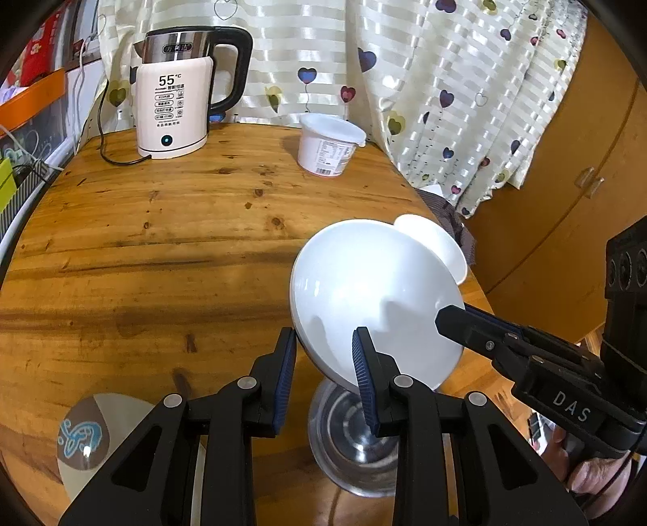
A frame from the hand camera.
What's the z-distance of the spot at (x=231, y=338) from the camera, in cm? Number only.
21.2

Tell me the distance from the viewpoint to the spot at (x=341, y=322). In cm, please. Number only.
14.2

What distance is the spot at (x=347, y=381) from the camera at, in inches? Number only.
4.3

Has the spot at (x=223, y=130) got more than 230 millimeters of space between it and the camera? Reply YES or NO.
YES

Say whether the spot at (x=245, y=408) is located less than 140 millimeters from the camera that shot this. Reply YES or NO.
YES

